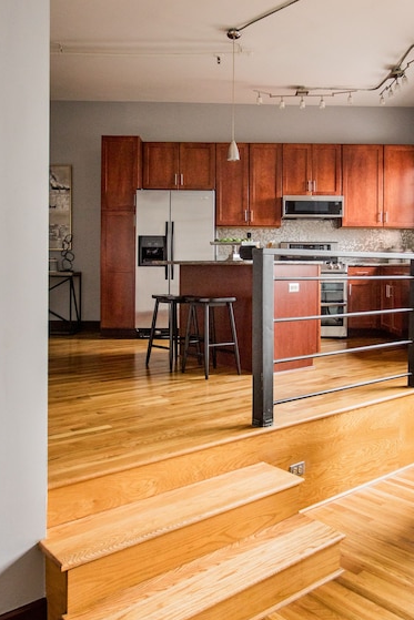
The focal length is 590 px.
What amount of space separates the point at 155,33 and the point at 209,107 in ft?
7.26

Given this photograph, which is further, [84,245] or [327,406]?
[84,245]

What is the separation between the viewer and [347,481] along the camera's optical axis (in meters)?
3.51

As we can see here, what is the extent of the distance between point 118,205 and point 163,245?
721mm

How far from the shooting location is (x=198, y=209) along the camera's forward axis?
23.2 feet

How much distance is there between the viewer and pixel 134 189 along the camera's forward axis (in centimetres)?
701

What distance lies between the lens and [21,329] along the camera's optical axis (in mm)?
2155

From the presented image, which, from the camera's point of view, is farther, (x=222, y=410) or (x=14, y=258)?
(x=222, y=410)

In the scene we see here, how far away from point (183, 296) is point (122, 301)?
8.32 ft

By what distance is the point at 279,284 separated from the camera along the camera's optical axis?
4316 mm

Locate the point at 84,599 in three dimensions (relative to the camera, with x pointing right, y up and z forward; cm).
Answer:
(-41, -99, 213)

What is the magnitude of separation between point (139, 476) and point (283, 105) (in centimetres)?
562

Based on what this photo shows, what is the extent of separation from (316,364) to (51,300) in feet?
12.8

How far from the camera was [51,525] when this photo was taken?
2.38 metres

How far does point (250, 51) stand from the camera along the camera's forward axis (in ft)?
18.5

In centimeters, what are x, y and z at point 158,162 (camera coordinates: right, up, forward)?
(-59, 182, 715)

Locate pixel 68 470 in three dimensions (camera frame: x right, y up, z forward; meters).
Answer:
(-0.56, -0.65, 2.50)

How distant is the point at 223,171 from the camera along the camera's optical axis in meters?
7.18

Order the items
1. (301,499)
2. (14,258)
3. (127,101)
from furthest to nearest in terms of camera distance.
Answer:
(127,101) → (301,499) → (14,258)

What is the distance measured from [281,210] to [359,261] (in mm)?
1314

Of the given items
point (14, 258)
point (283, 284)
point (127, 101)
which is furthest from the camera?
point (127, 101)

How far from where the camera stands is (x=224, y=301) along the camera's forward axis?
4.22 meters

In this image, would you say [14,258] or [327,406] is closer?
[14,258]
